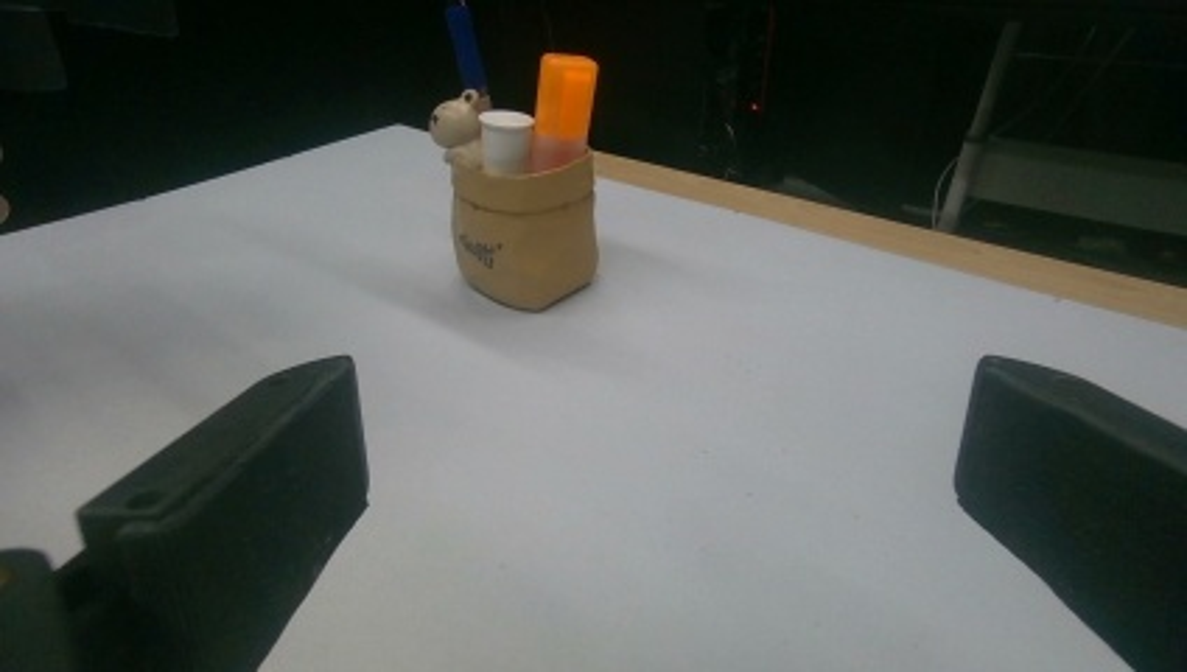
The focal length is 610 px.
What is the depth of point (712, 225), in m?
0.424
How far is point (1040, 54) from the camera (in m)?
1.452
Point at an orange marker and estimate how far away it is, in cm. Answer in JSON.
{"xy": [566, 71], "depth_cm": 28.1}
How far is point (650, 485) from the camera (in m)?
0.230
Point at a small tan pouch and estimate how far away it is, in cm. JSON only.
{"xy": [524, 236], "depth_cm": 30.7}
